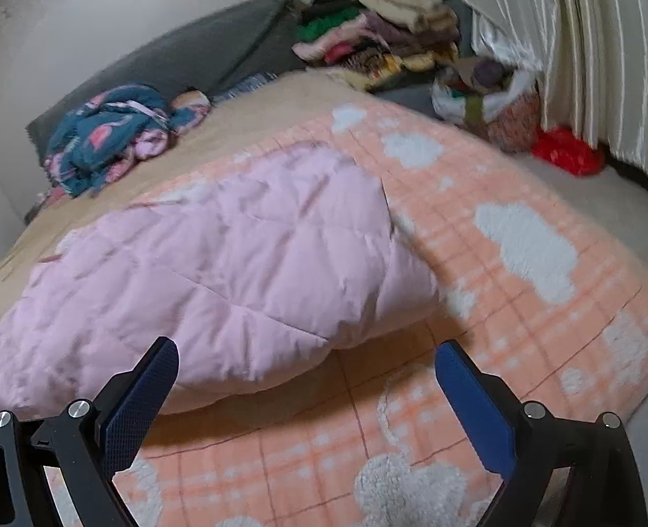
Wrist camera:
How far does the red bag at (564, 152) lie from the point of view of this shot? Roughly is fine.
Approx. 109 centimetres.
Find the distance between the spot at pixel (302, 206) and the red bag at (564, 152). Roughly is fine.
Approx. 147 centimetres.
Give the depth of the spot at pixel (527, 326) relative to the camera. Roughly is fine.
Approx. 23 centimetres.
